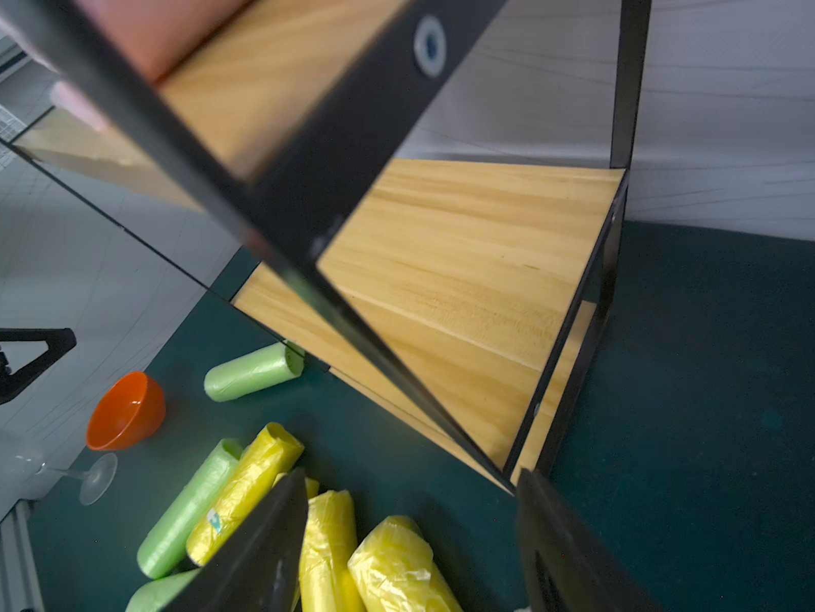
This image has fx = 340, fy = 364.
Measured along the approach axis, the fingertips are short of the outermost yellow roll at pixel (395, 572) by 9.2 centimetres.
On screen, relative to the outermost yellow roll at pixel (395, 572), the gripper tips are higher.
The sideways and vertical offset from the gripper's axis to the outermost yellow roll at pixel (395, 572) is 0.9 centimetres to the left and 21.2 centimetres down.
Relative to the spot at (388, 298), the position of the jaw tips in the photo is lower.
